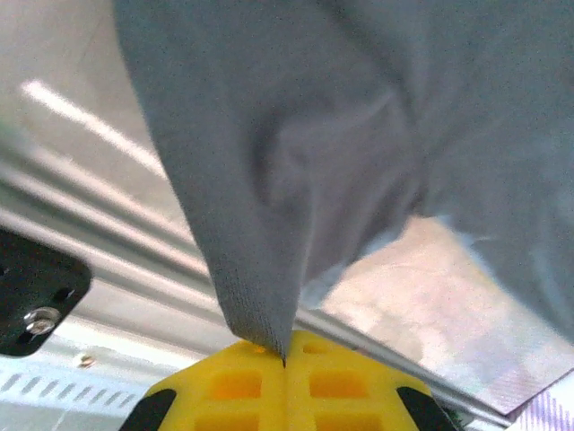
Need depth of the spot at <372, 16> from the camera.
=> 0.162m
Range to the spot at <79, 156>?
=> 0.154m
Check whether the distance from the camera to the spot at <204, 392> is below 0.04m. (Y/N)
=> N
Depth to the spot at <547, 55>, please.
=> 0.207m
